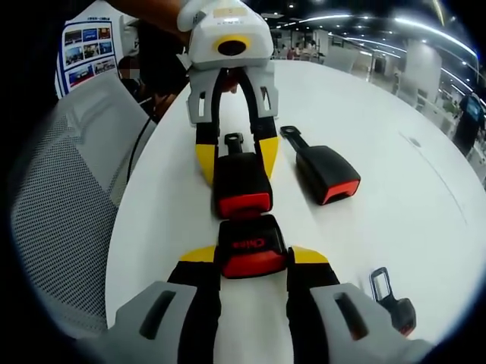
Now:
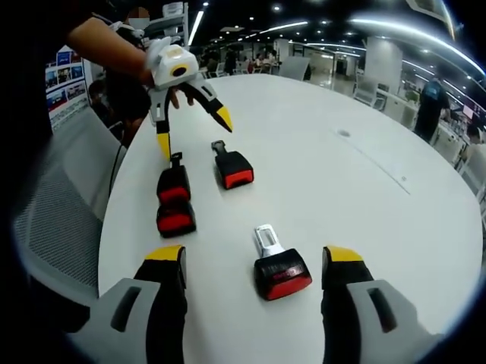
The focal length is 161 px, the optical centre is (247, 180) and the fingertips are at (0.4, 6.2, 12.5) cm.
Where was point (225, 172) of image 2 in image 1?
[326, 180]
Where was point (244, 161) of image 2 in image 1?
[347, 165]
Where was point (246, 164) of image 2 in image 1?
[352, 170]
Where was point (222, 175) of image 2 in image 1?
[320, 184]
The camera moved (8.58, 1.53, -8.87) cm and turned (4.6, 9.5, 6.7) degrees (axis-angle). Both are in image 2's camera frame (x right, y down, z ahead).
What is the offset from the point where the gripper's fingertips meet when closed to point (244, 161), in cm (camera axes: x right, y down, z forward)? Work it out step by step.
Match in image 1: (347, 165)
Lens distortion: too large to triangulate
Depth by eye ~ 25.7 cm
Right of the camera = (x - centre x) * depth / focal length = (244 - 247) * 25.7 / 161 = -0.5 cm
Down from the camera = (y - centre y) * depth / focal length = (161 - 180) * 25.7 / 161 = -3.0 cm
From the fingertips = (right, down, depth) - fingertips = (-0.5, -3.0, 25.7) - (0.4, 6.2, 12.5) = (-0.9, -9.2, 13.2) cm
Between the fingers? no
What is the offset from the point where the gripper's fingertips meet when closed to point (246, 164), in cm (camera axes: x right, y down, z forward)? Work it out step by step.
Match in image 1: (352, 170)
Lens distortion: too large to triangulate
Depth by eye ~ 25.1 cm
Right of the camera = (x - centre x) * depth / focal length = (246 - 247) * 25.1 / 161 = -0.2 cm
Down from the camera = (y - centre y) * depth / focal length = (164 - 180) * 25.1 / 161 = -2.5 cm
From the fingertips = (right, down, depth) - fingertips = (-0.2, -2.5, 25.1) - (0.4, 6.2, 12.5) = (-0.6, -8.7, 12.6) cm
Between the fingers? no
